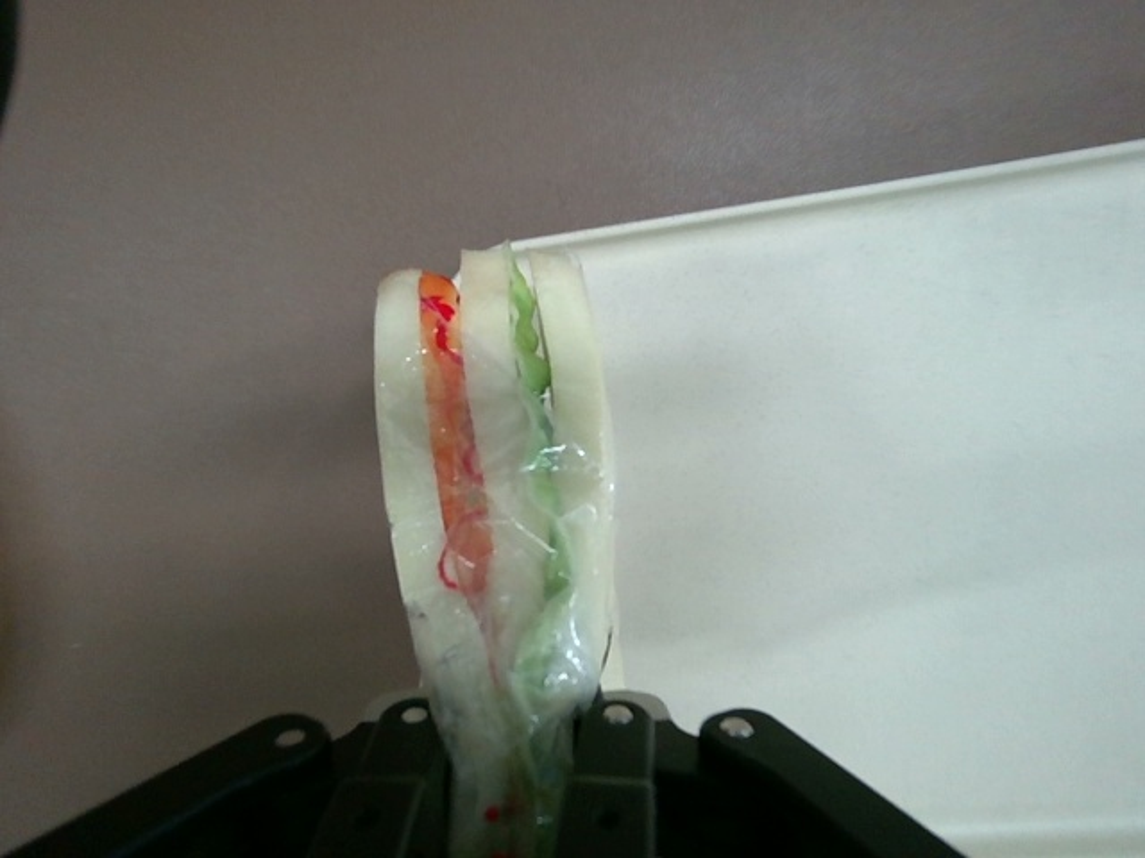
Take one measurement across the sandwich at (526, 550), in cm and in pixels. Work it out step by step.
Real span: about 3.8 cm
Edge pixels: (395, 564), (614, 542)
Span in the image = sqrt((614 - 395)^2 + (564 - 542)^2) = 220 px
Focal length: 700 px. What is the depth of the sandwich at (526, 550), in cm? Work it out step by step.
Depth = focal length * real span / span in the image = 700 * 3.8 / 220 = 12.1 cm
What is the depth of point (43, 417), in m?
0.283
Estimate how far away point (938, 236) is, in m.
0.235
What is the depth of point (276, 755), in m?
0.107
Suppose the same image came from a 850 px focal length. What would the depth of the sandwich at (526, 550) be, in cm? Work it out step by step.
Depth = focal length * real span / span in the image = 850 * 3.8 / 220 = 14.7 cm
